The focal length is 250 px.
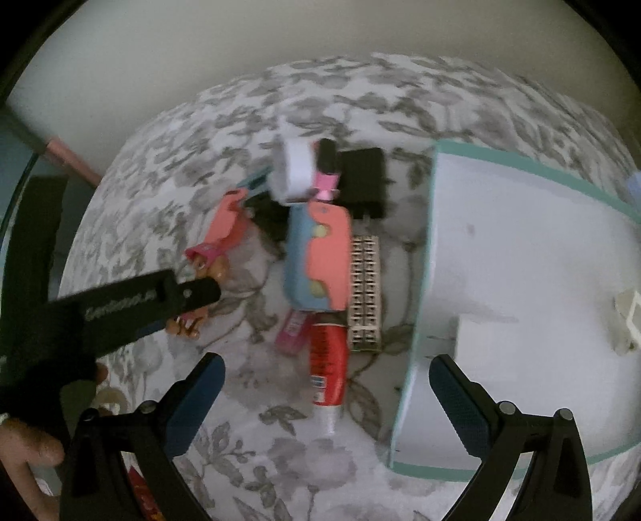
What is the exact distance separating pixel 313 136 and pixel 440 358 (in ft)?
0.78

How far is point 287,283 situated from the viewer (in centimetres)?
14.4

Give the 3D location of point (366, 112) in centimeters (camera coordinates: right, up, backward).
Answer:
(4.4, 18.3, -21.8)

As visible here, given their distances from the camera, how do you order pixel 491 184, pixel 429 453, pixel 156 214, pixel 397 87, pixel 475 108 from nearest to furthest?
pixel 429 453, pixel 491 184, pixel 475 108, pixel 397 87, pixel 156 214

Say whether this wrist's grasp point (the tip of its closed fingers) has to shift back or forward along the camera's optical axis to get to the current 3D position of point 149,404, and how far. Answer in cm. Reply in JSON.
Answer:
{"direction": "back", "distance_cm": 6.8}

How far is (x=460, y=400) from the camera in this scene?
76mm

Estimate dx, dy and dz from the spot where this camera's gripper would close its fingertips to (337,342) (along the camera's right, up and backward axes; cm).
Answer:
(0.7, 0.0, -1.9)

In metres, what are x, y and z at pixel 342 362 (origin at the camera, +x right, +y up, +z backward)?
(0.011, -0.049, -0.146)

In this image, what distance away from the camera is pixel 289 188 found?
0.16 meters

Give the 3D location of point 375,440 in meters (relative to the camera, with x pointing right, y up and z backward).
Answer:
(0.034, -0.106, -0.139)

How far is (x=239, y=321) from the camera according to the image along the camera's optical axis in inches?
7.54

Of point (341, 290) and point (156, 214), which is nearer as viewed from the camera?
point (341, 290)

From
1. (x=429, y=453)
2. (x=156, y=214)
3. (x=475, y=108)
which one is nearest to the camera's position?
(x=429, y=453)

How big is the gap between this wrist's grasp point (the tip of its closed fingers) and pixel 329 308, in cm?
2.6

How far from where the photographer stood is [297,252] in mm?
146

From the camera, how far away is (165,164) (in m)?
0.32

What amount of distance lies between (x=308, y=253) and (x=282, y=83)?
339 millimetres

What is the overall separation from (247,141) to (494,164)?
272 mm

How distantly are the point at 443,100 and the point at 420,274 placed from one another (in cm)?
21.9

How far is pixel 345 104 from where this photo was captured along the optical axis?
0.23 meters

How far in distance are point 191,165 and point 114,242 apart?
20.2 centimetres

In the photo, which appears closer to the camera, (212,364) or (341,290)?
(212,364)

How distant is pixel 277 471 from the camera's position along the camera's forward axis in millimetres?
147

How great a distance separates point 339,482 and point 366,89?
402mm

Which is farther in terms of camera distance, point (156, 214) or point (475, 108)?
point (156, 214)

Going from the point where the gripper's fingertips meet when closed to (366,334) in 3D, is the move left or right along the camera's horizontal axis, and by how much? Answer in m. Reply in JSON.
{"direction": "right", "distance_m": 0.025}

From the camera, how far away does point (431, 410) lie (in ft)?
0.44
